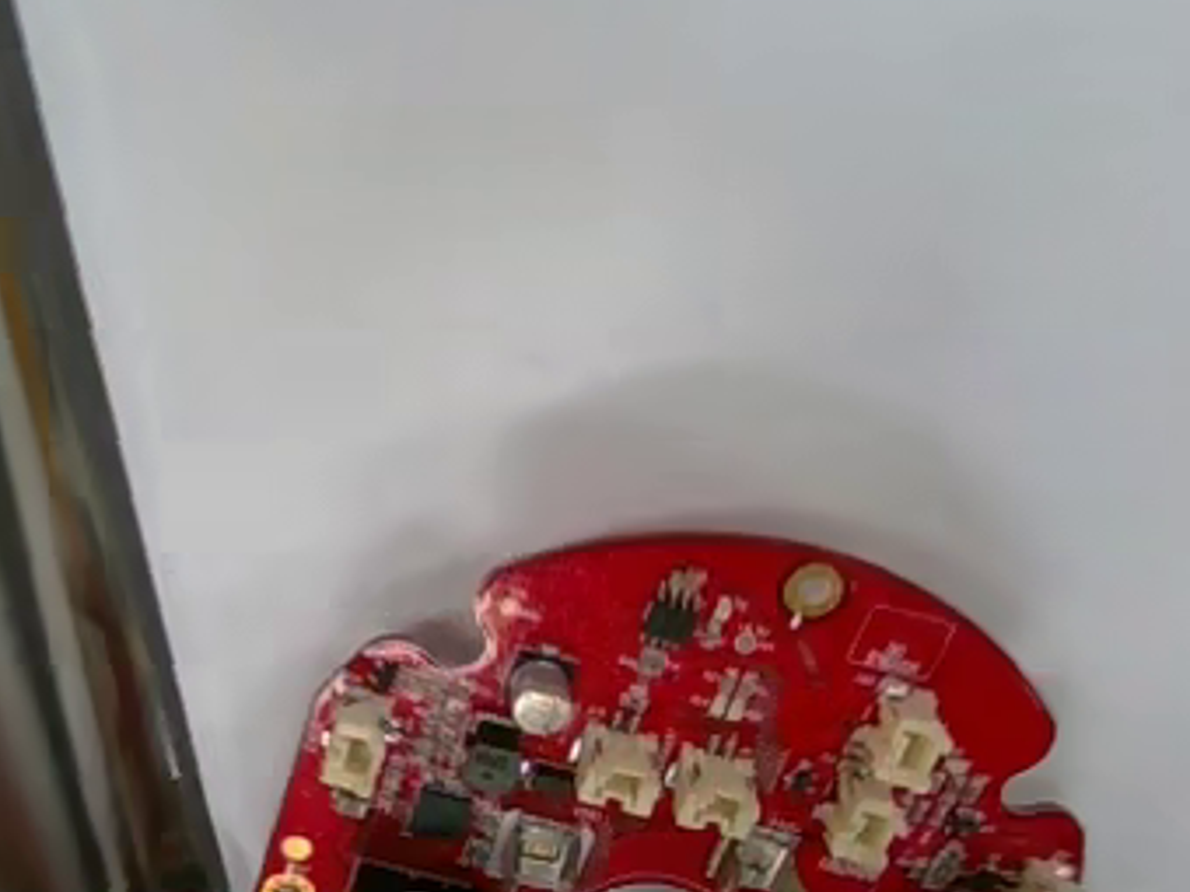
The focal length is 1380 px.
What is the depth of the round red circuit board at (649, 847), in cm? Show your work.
True size ≈ 9.5 cm
Endpoints: (259, 867), (1080, 826)
Size in pixels = sqrt((1080 - 259)^2 + (867 - 826)^2) = 822 px
Depth = focal length * true size / size in pixels = 1380 * 9.5 / 822 = 15.9 cm
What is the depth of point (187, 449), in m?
0.151
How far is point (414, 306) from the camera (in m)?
0.148
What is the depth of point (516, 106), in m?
0.143
